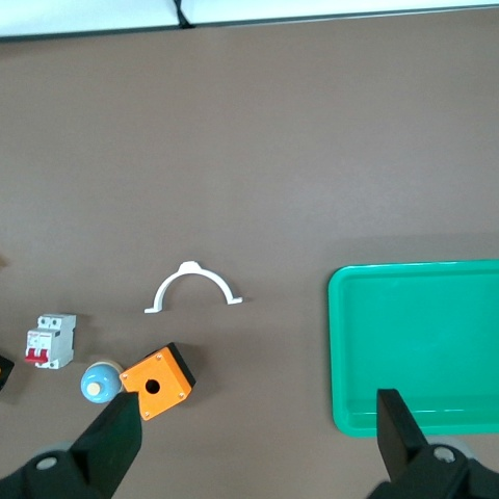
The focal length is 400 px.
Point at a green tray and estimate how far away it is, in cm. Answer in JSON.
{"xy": [450, 333], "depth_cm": 62.8}
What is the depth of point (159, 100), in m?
0.628
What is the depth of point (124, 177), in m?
0.633
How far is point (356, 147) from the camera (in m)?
0.624
